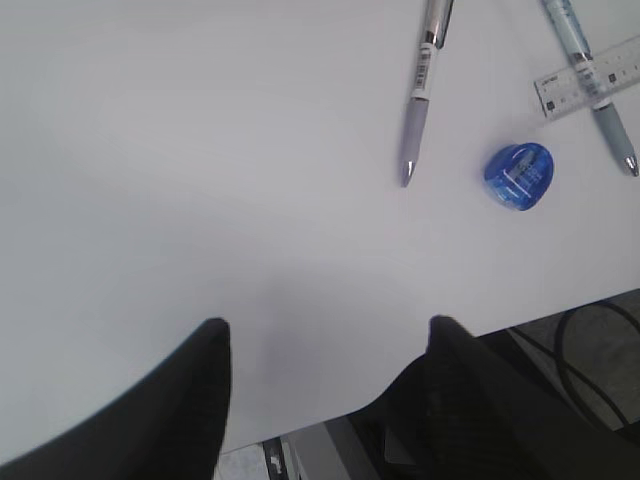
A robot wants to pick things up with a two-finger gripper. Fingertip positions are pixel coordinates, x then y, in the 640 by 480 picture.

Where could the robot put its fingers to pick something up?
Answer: [[514, 226], [516, 128]]

